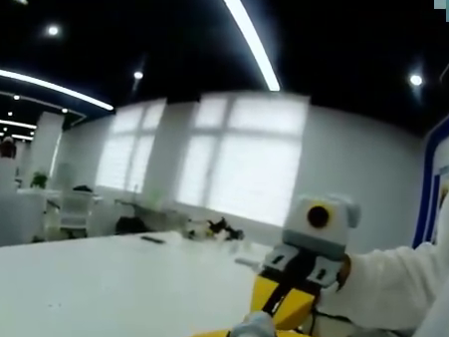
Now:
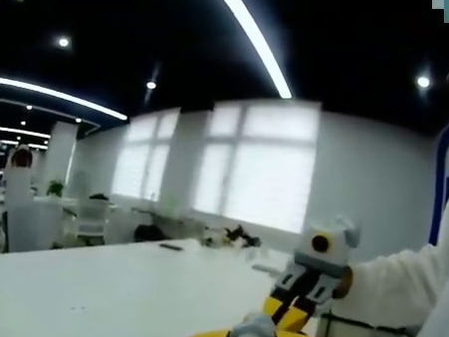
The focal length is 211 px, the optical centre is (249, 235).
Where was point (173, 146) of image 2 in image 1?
[158, 137]
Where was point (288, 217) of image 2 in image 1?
[271, 211]
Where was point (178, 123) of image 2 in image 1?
[164, 114]
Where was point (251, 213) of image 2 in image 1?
[234, 206]
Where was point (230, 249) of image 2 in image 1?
[213, 242]
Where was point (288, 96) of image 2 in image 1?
[276, 88]
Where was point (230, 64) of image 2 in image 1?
[219, 55]
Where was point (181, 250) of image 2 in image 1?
[163, 243]
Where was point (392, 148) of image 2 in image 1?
[380, 144]
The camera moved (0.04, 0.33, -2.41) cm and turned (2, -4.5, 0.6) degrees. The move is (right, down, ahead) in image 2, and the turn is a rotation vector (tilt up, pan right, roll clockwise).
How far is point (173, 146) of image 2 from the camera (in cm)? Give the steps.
Match in image 1: (158, 137)
Lens distortion: too large to triangulate
Estimated depth ≈ 294.9 cm
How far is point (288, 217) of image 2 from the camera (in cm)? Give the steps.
Match in image 1: (271, 211)
Lens distortion: small
With the camera's turn undone = (271, 211) rotated by (-2, 4.5, -0.6) degrees = (288, 218)
Parallax in y = 218 - 217 = 1 px, too small to triangulate
Estimated depth ≈ 242.6 cm
